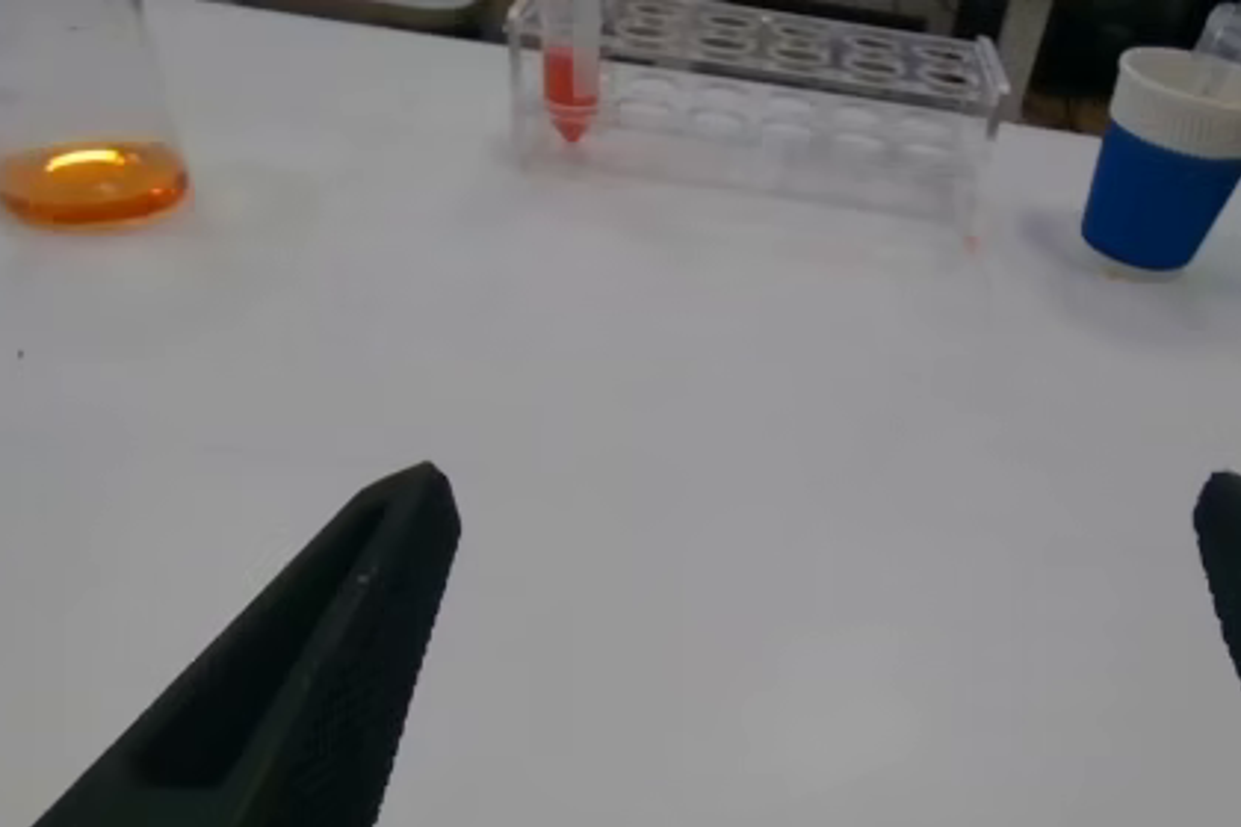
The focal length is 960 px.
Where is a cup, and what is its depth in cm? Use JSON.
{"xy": [1198, 107], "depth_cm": 41.7}
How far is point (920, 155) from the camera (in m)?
0.507
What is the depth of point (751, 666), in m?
0.284
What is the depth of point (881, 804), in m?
0.257
